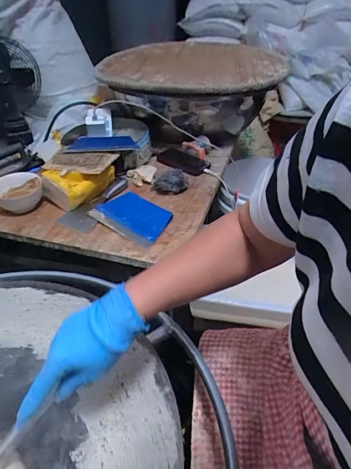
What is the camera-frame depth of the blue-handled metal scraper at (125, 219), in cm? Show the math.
Opposite edges: (91, 209), (155, 242)
Actual size across the line of sight ≈ 17.0 cm
Size in pixels = sqrt((155 - 91)^2 + (242 - 209)^2) = 72 px
Focal length ≈ 350 px
Depth = focal length * actual size / size in pixels = 350 * 17.0 / 72 = 82.6 cm
